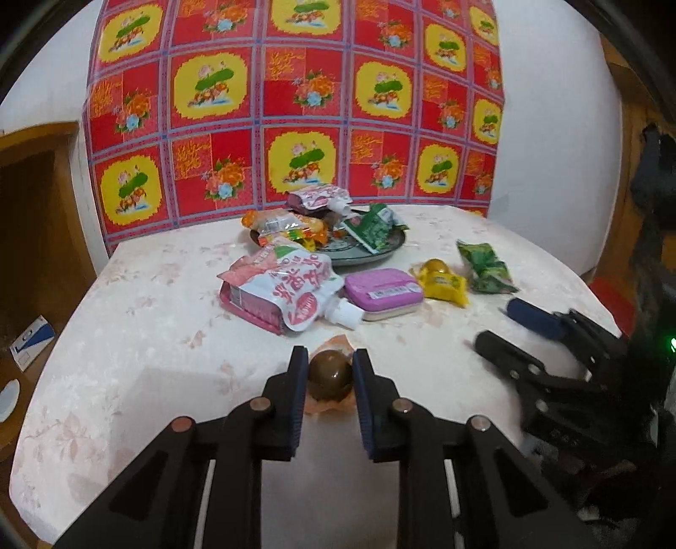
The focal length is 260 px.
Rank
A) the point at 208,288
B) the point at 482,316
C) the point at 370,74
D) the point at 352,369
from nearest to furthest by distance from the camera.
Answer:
the point at 352,369, the point at 482,316, the point at 208,288, the point at 370,74

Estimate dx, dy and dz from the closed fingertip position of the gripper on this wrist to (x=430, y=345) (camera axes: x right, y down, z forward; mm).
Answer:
(70, 4, 30)

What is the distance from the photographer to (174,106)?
0.874ft

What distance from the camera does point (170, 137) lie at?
0.960 feet

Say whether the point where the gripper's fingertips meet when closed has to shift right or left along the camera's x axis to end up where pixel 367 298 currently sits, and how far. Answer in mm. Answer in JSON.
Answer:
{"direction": "right", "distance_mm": 28}

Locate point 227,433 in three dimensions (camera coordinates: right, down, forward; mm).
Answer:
(-29, 42, 62)

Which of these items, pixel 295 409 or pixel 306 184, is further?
pixel 306 184

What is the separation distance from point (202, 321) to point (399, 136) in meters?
0.453

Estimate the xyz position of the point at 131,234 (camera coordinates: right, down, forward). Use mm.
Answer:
(-332, -91, 341)

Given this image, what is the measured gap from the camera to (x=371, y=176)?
0.443 metres

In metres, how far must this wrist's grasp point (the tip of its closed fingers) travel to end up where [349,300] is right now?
0.064

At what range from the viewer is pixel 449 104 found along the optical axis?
39.4 centimetres

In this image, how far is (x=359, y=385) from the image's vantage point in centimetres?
9.5

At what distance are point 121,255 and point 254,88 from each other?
12.41 inches

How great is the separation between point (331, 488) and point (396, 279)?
0.506 ft

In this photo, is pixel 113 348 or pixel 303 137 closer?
pixel 113 348

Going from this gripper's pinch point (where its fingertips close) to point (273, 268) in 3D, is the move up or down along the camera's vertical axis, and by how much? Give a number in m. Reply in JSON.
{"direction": "up", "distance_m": 0.048}

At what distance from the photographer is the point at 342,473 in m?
0.092

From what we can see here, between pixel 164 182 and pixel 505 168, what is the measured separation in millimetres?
790

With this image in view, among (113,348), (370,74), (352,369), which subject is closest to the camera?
(352,369)

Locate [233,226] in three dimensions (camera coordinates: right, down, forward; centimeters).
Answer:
(-13.6, -8.8, 35.0)

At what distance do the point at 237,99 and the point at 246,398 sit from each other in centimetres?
39.7

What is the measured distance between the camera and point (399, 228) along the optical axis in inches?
11.05

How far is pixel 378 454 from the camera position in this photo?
0.064 m

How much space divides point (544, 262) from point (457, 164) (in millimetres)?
324

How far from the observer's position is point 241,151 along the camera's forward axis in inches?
13.73

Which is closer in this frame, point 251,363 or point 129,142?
point 251,363
